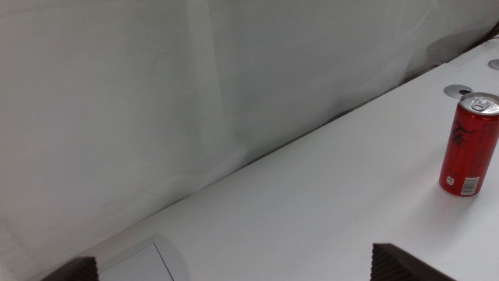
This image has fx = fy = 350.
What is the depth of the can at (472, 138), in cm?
45.6
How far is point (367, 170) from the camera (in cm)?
53.4
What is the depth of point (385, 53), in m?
0.678
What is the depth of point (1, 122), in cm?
34.9
